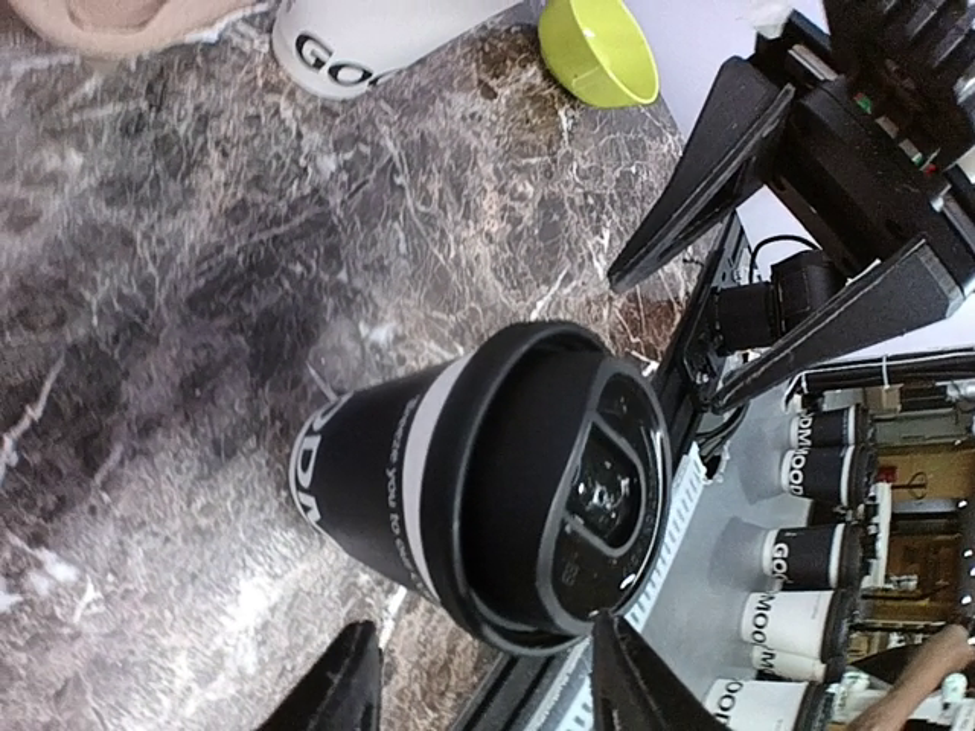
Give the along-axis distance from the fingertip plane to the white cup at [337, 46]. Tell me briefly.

Roughly 153 millimetres.

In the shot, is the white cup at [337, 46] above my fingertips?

Yes.

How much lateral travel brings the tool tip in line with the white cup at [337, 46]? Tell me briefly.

Should be 59 millimetres to the left.

